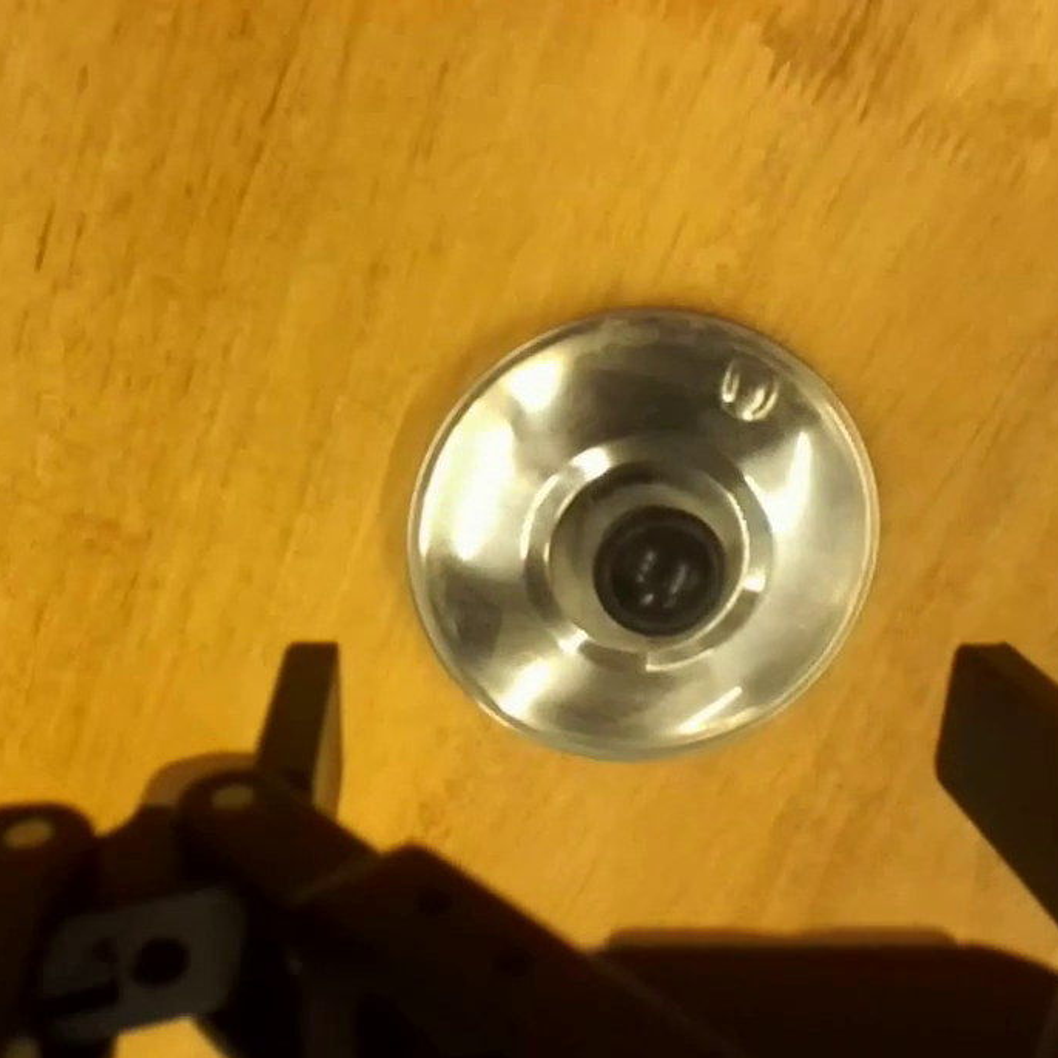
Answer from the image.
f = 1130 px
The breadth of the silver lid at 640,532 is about 9.4cm.
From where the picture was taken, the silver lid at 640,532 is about 20.9cm away.
